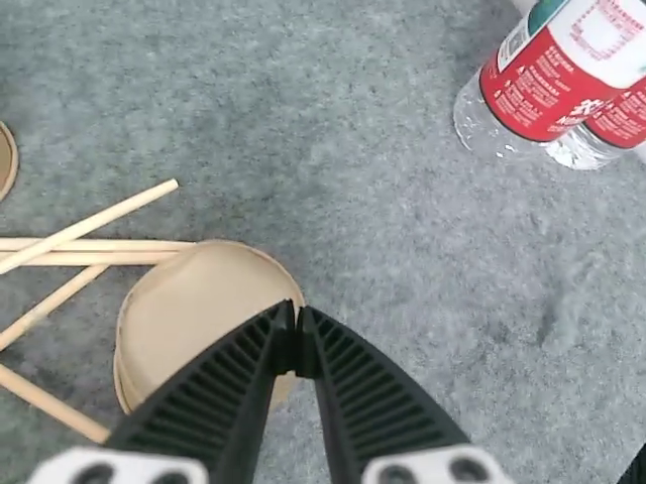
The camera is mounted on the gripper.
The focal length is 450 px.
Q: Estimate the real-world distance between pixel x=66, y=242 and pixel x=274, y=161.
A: ~10.7 cm
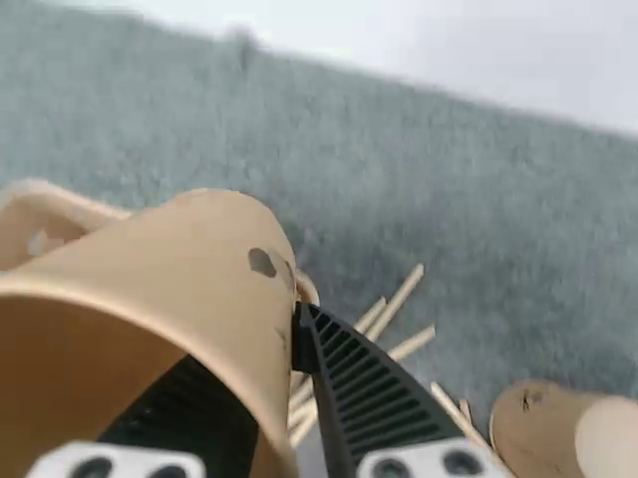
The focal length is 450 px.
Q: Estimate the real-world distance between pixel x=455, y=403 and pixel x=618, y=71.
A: ~29.7 cm
